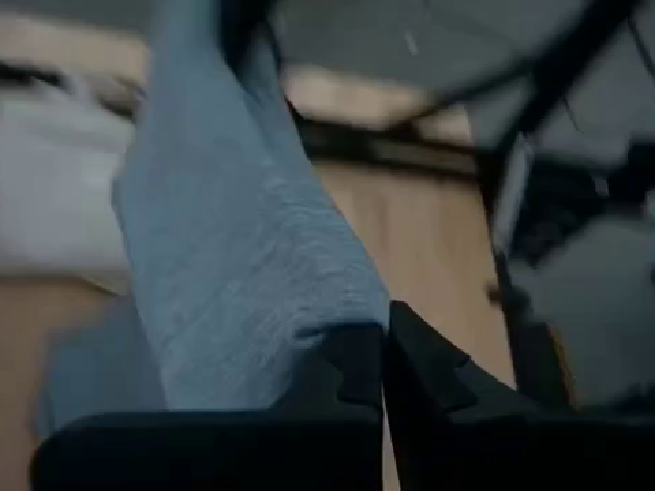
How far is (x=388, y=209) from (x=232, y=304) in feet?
1.636

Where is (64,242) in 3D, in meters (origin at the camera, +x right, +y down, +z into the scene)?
(-0.272, -0.003, 0.468)

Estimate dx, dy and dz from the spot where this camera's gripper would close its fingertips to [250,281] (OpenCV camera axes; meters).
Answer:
(-0.037, -0.010, 0.018)

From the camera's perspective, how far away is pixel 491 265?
1.955 feet

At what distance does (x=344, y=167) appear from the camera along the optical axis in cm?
63.7

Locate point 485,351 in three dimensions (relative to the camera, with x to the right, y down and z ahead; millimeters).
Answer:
(192, 129, 527)

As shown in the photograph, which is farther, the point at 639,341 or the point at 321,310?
the point at 639,341

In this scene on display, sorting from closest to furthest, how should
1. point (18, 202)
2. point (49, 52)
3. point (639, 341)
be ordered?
point (18, 202) → point (49, 52) → point (639, 341)

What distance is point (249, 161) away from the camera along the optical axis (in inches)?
5.80

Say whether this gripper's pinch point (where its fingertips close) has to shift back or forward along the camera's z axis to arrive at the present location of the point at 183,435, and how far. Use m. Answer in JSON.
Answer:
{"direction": "back", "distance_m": 0.073}

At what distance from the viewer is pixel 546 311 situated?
1.595m

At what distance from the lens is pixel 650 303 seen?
170.0cm

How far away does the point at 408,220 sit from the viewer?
0.608 metres

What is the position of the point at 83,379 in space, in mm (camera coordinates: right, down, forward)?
(-229, 127, 423)

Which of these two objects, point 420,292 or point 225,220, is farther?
point 420,292

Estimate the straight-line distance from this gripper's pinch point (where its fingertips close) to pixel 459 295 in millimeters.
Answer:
480

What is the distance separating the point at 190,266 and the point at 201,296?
1.3 cm

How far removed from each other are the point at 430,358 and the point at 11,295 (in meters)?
0.515

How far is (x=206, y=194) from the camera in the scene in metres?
0.151

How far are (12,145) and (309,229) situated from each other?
51.8 cm

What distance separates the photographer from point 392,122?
0.676 metres

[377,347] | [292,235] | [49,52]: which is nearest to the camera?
[377,347]

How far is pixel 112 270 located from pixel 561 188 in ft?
2.091

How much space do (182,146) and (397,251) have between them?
0.439m

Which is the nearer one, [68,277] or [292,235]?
[292,235]

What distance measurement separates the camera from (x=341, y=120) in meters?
0.660

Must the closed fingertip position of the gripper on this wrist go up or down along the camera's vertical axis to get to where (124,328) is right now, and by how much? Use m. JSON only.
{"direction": "down", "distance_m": 0.063}
